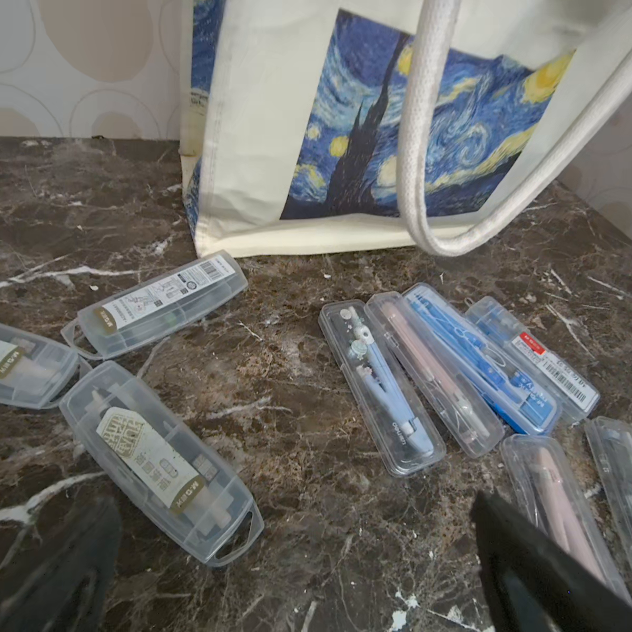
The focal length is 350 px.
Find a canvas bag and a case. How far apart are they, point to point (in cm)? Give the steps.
Canvas bag: pixel (339, 132), depth ≈ 23.8 cm
Case: pixel (395, 415), depth ≈ 25.7 cm
Offset across the image ≈ 18.9 cm
Depth offset = 25.7 - 23.8 = 1.9 cm
Distance = √(offset across the image² + depth offset²) = √(18.9² + 1.9²) = 19.0 cm
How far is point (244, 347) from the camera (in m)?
0.28
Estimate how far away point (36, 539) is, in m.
0.18
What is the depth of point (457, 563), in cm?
22.2
